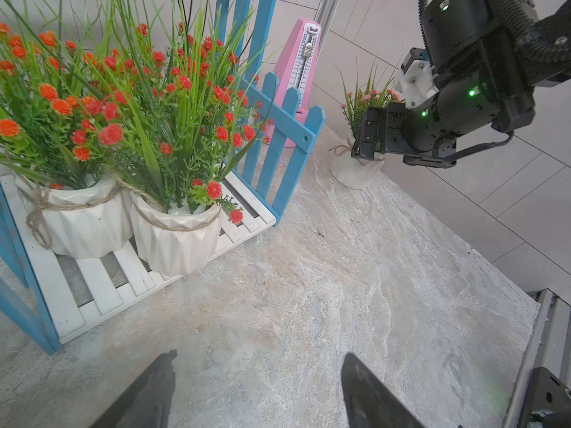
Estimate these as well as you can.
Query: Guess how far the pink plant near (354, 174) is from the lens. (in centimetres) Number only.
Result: 47.6
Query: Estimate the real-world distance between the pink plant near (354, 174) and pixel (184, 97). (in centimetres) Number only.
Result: 38.5
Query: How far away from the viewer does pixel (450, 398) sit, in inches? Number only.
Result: 11.2
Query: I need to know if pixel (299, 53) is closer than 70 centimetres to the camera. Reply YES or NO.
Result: YES.
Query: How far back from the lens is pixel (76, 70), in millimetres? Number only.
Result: 124
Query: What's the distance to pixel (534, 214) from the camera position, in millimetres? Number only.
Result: 484
